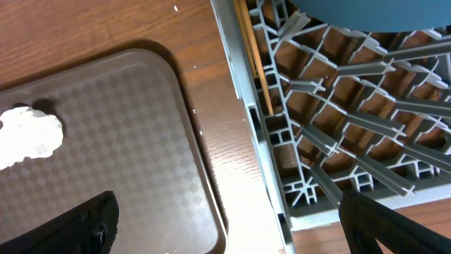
Relative to my gripper, is the white tissue on the left or the right? Answer: The white tissue lies to the gripper's left.
if the hand moves 0.26 m straight ahead, does it still fall short of the white tissue Answer: nope
